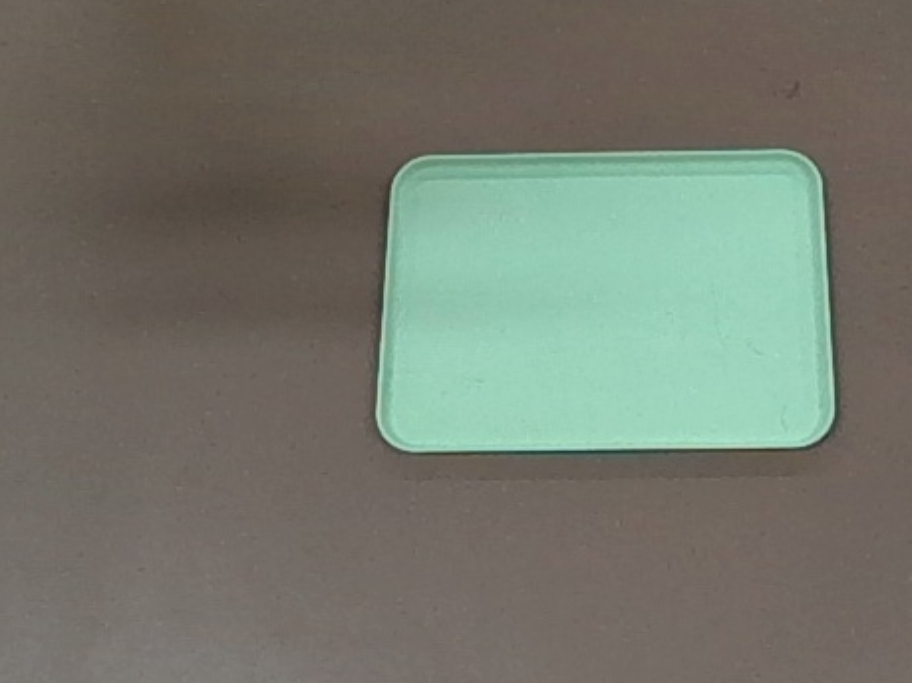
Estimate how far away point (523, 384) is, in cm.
110.7
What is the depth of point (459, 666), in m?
1.029
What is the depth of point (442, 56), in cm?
122.7
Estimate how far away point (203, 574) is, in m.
1.059
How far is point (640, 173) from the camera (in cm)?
117.1
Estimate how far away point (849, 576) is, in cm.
104.8
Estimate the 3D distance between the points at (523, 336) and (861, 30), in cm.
42.9
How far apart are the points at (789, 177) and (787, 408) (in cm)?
21.0
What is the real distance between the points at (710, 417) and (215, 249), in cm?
46.2
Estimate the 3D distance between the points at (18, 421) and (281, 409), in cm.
22.3
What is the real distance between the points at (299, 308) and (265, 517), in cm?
18.2
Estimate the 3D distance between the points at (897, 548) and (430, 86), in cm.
58.4
